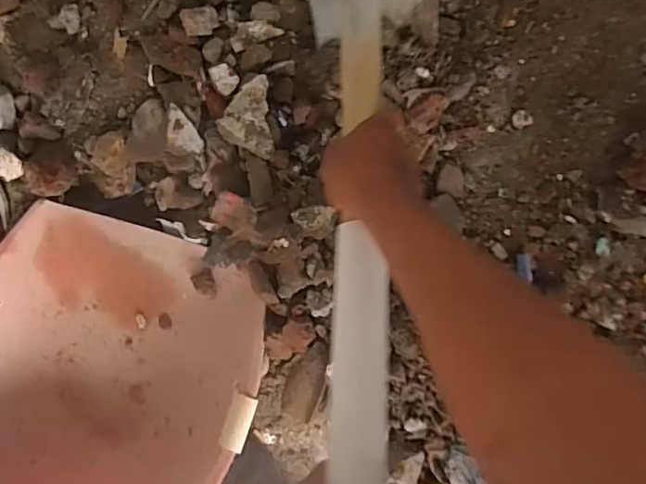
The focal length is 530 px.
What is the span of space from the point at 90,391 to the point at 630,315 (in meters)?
0.801

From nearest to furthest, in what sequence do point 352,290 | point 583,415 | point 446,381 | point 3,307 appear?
point 583,415
point 446,381
point 352,290
point 3,307

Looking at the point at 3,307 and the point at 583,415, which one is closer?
the point at 583,415

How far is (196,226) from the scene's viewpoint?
2.541 ft

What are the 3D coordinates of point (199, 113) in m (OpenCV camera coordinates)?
(-0.187, -0.195, 0.769)

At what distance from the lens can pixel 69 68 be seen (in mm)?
789

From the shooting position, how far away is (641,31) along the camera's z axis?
77.0cm

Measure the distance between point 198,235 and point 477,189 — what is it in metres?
0.416

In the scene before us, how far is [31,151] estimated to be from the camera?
79.0 cm

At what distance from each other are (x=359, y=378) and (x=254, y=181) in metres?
0.380

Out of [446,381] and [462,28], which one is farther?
[462,28]

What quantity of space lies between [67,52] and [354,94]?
556mm

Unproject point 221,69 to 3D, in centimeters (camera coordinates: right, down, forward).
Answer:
(-14.6, -24.8, 72.8)

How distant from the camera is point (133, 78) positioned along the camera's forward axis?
0.769 meters

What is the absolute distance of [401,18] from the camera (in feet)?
2.318

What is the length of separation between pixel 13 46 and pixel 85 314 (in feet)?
1.500

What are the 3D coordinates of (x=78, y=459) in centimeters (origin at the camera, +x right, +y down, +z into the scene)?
(-36.0, 31.4, 79.0)

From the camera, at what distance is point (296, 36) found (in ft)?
2.588

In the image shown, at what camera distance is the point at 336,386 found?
419mm

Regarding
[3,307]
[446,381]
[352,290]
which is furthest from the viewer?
[3,307]

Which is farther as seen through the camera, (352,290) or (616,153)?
(616,153)

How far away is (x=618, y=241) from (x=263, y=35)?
0.583 m

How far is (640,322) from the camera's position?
82.4 centimetres
